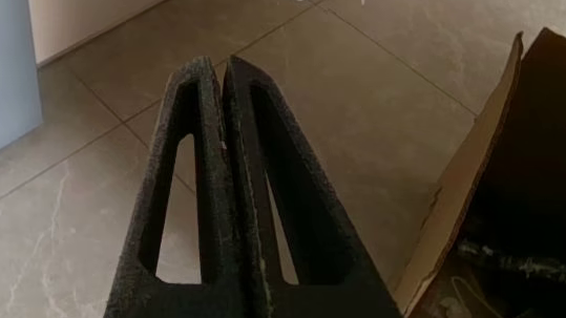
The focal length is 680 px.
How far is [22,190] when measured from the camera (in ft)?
4.037

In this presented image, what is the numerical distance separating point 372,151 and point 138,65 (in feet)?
1.732

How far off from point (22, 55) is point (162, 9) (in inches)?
20.24

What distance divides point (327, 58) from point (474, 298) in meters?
0.607

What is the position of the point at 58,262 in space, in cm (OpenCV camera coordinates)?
(-39.7, 18.4, 117.1)

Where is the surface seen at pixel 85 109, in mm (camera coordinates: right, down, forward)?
(-409, -102, 1361)

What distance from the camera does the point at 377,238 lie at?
1337mm

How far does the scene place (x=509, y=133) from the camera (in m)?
1.296

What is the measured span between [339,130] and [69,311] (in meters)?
0.666

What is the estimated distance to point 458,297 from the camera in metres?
1.272

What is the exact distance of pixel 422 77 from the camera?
63.45 inches

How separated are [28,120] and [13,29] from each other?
24.1cm

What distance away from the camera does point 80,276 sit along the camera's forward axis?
1.165m

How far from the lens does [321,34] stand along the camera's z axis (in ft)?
5.337

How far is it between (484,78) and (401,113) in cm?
24.3

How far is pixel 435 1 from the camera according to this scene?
5.815ft

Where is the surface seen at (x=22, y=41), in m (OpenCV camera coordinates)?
(-0.440, -0.198, 1.086)

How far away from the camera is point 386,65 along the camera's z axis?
160.8 centimetres
